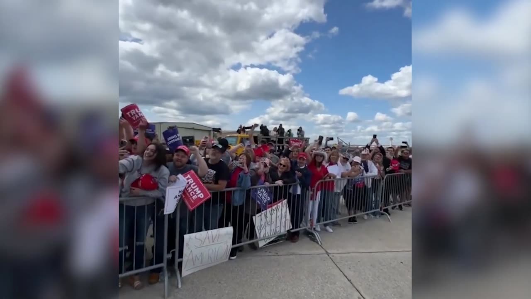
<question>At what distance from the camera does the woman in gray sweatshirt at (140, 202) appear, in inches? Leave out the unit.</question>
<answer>157.4</answer>
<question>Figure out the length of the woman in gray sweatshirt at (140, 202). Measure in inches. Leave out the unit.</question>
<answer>69.2</answer>
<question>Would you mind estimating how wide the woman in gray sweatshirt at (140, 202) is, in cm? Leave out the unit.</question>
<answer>41.9</answer>
